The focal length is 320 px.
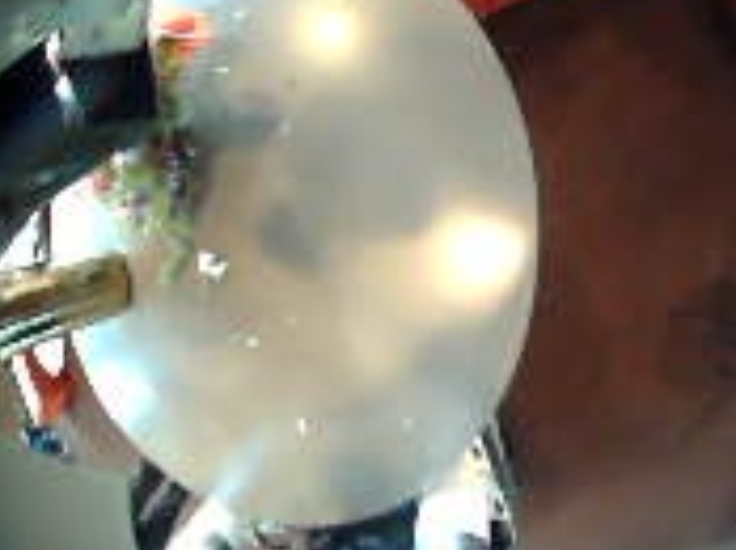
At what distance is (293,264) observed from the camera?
355mm

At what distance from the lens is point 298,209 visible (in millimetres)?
342

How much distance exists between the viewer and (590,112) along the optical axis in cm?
78.9

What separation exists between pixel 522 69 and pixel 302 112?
917mm

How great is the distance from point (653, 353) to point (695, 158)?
77.1 cm

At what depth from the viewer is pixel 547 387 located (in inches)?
40.29

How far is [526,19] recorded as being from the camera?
0.791 meters

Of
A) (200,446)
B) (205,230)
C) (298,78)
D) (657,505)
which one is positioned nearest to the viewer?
(298,78)

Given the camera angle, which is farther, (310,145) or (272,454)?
(272,454)

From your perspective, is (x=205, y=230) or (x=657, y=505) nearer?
(x=205, y=230)

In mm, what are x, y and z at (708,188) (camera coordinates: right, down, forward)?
(1190, -312, 673)

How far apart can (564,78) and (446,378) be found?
1053mm

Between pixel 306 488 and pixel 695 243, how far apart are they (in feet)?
4.463

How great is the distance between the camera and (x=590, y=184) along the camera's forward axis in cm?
84.0

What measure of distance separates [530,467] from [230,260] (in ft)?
4.561

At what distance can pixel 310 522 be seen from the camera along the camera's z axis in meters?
0.444

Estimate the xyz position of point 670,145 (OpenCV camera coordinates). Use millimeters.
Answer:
(1009, -454, 704)

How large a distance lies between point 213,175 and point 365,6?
256 mm

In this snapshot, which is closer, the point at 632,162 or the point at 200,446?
the point at 200,446

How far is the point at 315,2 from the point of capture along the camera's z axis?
293 millimetres

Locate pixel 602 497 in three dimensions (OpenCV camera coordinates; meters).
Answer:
(1.017, 1.107, 1.040)

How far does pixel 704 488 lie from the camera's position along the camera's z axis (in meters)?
0.848

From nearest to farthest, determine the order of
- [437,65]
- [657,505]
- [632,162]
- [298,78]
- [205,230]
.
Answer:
[437,65]
[298,78]
[205,230]
[632,162]
[657,505]
